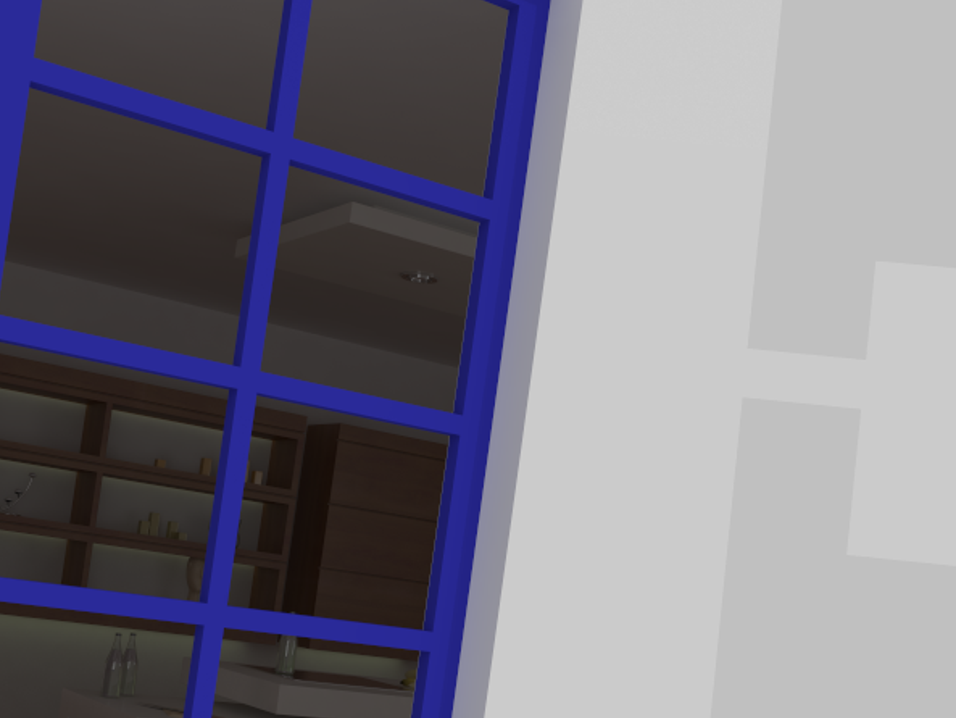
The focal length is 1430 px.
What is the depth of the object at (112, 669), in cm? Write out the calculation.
Edges: (118, 632), (110, 698)
Actual size ≈ 23.4 cm
Size in the image = √((118 − 110)² + (698 − 632)²) = 66 px
Distance = focal length × actual size / size in the image = 1430 × 23.4 / 66 = 507.0 cm
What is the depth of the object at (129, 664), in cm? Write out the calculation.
Edges: (132, 632), (128, 697)
Actual size ≈ 23.8 cm
Size in the image = √((132 − 128)² + (697 − 632)²) = 65 px
Distance = focal length × actual size / size in the image = 1430 × 23.8 / 65 = 523.6 cm
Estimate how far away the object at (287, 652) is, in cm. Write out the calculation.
Edges: (288, 634), (284, 675)
Actual size ≈ 15.4 cm
Size in the image = √((288 − 284)² + (675 − 634)²) = 41 px
Distance = focal length × actual size / size in the image = 1430 × 15.4 / 41 = 537.1 cm
